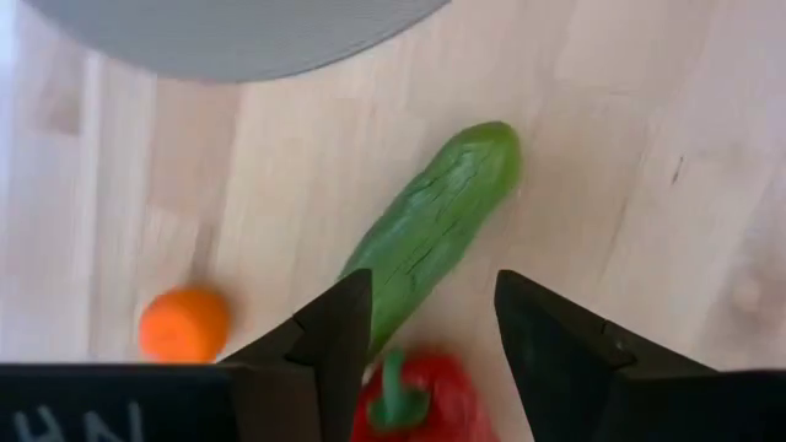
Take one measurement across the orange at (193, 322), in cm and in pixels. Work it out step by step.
True size ≈ 4.5 cm
Endpoints: (139, 322), (231, 322)
Size in the image = 231 - 139 = 92 px
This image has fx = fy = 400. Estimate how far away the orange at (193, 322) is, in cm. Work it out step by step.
Depth = focal length · true size / size in the image = 400 · 4.5 / 92 = 19.6 cm
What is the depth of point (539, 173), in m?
0.17
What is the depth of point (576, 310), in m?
0.08
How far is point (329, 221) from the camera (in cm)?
18.9
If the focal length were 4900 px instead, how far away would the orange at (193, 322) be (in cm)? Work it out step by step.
Depth = focal length · true size / size in the image = 4900 · 4.5 / 92 = 239.7 cm
